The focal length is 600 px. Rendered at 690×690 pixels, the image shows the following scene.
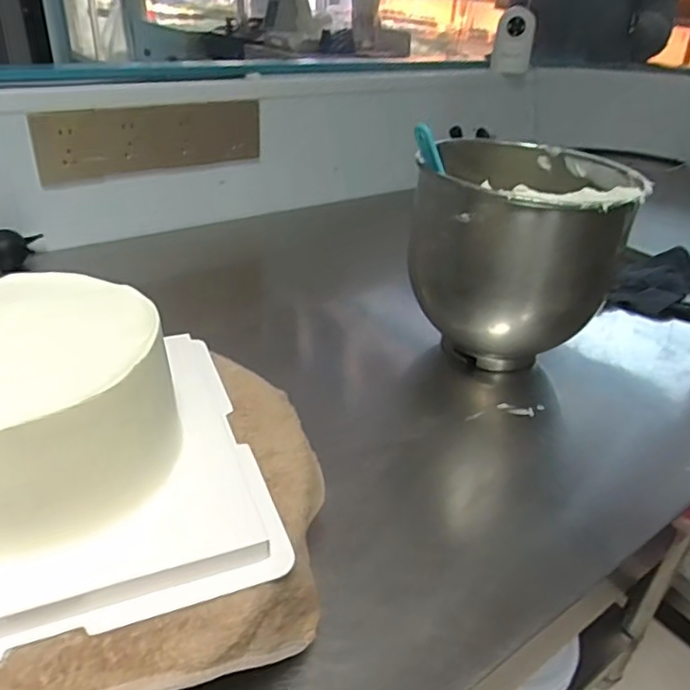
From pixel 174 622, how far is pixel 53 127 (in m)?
0.735

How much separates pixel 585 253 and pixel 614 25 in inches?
53.08

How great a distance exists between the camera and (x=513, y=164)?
67.5 cm

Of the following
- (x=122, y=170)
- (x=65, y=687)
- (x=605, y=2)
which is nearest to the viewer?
(x=65, y=687)

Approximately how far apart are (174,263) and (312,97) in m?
0.365

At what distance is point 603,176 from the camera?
0.657 meters

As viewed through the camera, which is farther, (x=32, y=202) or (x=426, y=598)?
(x=32, y=202)

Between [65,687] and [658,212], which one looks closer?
[65,687]

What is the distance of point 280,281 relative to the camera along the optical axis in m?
1.128

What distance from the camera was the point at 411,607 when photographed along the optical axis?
411 mm

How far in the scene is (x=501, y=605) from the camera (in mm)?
414

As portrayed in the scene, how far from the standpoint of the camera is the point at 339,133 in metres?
1.062

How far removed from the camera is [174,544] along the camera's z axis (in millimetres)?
303

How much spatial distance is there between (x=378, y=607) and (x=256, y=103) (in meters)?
0.802

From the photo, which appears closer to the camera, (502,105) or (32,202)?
(32,202)

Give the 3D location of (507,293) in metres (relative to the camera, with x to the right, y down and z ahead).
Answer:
(0.165, -0.052, 0.608)

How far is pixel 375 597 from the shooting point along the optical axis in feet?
1.370

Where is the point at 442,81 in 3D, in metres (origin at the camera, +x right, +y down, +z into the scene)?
(0.182, -0.492, 1.120)

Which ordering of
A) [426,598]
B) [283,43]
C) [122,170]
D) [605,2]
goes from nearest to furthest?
[426,598] → [122,170] → [605,2] → [283,43]

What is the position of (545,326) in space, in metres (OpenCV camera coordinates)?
(0.215, -0.020, 0.644)

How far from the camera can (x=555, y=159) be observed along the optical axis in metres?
0.703

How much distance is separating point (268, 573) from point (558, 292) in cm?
44.1

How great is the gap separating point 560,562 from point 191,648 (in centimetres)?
30.6
